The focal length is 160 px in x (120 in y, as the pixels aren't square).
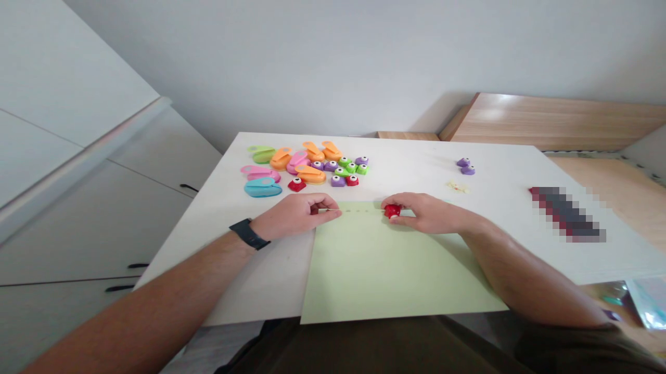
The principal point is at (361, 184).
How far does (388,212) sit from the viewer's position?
0.312 meters

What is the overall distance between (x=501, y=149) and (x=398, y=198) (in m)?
0.515

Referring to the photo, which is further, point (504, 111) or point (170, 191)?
point (504, 111)

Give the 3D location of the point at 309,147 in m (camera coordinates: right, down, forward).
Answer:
(-0.123, -0.117, 0.382)

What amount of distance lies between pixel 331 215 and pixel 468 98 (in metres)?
1.124

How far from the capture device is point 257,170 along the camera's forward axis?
32.5cm

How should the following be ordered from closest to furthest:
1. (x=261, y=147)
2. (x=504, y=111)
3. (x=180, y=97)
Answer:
(x=261, y=147) → (x=180, y=97) → (x=504, y=111)

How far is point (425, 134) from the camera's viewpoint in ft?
3.478

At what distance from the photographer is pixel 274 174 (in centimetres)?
34.2

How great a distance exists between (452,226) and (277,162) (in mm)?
369

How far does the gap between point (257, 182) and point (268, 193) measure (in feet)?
0.119

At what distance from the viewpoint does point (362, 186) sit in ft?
1.282

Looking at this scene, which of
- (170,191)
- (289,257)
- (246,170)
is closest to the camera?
(289,257)

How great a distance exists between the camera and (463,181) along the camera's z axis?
426mm

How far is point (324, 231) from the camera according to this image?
0.942 feet

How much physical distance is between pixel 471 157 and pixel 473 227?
1.235 ft

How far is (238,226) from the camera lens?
217 millimetres

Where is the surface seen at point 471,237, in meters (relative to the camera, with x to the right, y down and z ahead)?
(0.159, 0.101, 0.232)

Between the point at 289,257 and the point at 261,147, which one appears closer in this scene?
the point at 289,257

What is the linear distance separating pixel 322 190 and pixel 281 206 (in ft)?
0.421

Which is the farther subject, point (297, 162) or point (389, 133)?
point (389, 133)

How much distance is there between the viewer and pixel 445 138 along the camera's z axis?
3.291 feet

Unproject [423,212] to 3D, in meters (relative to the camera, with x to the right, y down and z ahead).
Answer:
(0.097, 0.057, 0.253)
